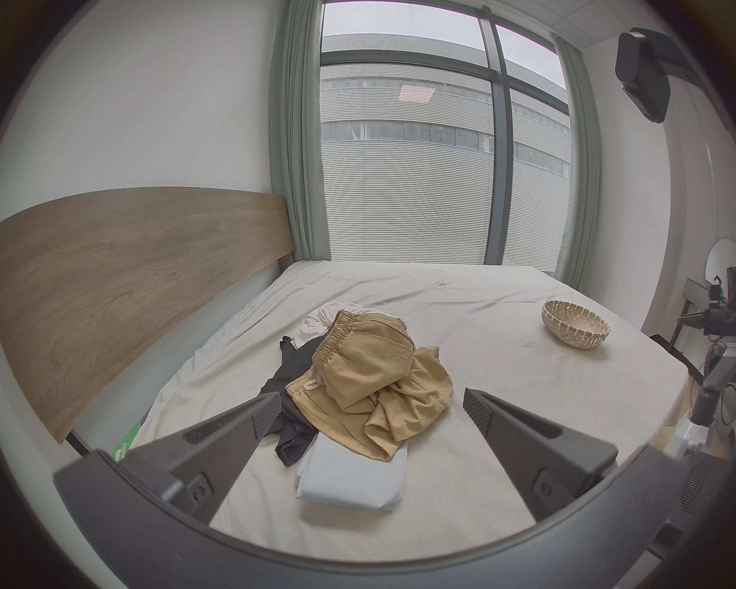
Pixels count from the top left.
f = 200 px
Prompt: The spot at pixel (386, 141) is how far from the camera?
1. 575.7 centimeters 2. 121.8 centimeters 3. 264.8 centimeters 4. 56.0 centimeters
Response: 2

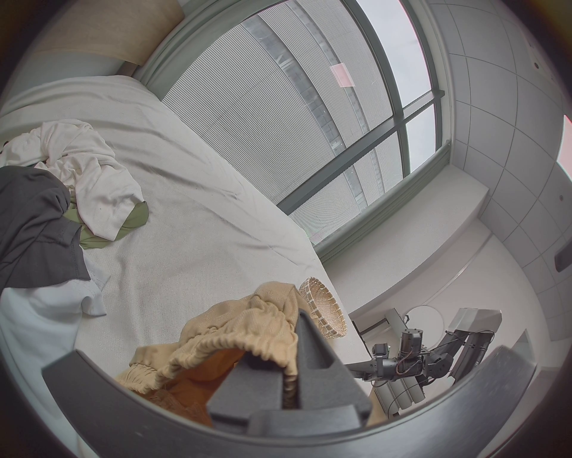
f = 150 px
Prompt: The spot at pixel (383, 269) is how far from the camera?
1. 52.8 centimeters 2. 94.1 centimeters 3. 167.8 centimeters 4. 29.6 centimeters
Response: 3

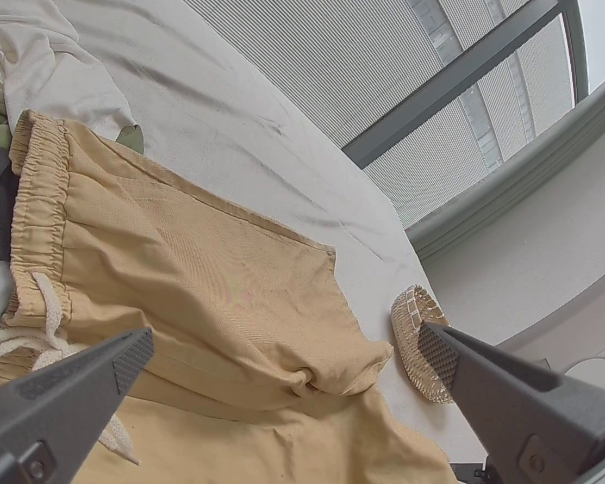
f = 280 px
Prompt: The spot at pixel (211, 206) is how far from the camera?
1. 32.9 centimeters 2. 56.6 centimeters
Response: 1

